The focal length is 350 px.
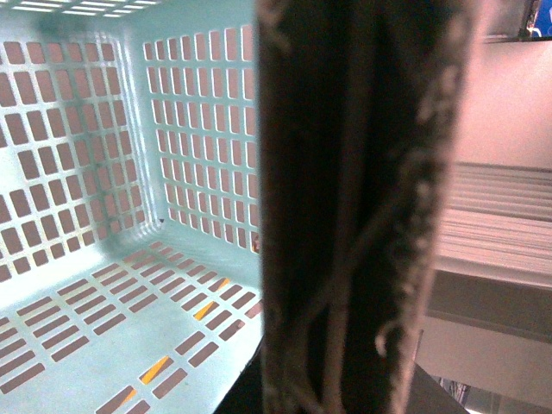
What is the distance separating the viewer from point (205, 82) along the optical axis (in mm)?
268

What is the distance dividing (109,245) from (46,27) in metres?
0.181

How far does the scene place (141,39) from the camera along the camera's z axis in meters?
0.275

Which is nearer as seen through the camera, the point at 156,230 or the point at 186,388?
the point at 186,388

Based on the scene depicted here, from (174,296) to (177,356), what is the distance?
0.189ft

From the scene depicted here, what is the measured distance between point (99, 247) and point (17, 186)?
8.6 cm

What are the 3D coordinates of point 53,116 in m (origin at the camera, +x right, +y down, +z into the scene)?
(-0.169, -0.073, 0.260)

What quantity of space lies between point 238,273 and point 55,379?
0.487ft

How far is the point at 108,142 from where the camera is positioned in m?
0.297

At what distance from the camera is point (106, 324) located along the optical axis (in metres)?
0.260

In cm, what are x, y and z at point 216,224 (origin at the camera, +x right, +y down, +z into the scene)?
(-5.5, 1.2, 32.3)

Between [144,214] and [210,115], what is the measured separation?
13.0cm

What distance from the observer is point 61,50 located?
0.250m

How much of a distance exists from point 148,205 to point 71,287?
0.329ft

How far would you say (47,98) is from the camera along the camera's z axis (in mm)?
254

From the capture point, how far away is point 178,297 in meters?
0.285

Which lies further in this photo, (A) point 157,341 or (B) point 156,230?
(B) point 156,230

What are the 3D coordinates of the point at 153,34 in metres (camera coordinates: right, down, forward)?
(-0.096, -0.140, 0.268)

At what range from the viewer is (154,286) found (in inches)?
11.57

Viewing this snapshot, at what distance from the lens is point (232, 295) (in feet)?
0.938
